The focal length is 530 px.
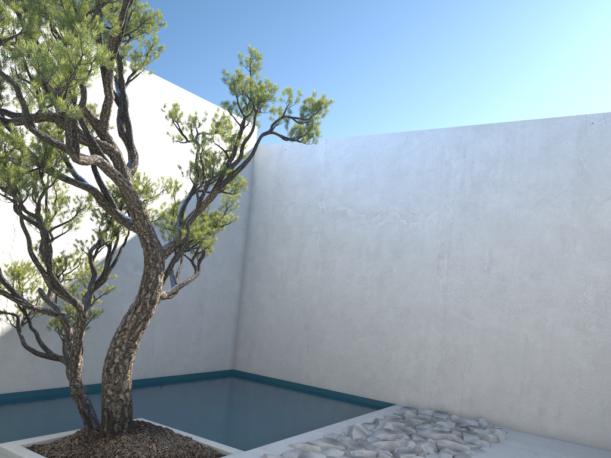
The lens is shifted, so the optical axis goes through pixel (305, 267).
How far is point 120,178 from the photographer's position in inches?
113

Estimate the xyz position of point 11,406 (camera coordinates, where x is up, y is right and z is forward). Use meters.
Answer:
(-1.05, -2.21, 3.97)

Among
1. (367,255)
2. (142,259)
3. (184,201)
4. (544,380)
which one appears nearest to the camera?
(184,201)

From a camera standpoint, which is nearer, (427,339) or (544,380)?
(544,380)

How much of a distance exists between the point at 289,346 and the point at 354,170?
2.08 m

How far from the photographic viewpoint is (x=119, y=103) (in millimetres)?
3319

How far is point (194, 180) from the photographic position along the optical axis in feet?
11.0

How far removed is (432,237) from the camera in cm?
516

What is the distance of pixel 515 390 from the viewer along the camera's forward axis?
461 centimetres

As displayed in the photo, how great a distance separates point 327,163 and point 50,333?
3.29 metres

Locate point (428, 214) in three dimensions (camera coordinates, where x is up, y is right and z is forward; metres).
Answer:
(0.52, 1.21, 5.20)

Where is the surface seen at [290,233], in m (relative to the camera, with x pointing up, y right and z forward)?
(0.39, -0.18, 6.11)

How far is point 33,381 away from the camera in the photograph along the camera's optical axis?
4332 mm

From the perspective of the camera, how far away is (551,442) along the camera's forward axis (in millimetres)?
4262

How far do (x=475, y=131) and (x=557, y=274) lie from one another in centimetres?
154

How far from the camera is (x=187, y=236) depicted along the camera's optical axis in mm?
3218

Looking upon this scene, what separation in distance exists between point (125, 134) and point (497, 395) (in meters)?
3.72

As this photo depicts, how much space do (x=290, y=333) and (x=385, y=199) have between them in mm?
1834

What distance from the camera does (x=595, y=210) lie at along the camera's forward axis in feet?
14.4

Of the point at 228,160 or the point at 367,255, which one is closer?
the point at 228,160

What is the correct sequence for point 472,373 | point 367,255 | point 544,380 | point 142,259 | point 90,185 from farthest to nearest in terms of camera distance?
point 367,255
point 142,259
point 472,373
point 544,380
point 90,185

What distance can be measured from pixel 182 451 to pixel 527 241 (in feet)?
11.1

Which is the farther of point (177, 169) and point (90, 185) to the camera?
point (177, 169)
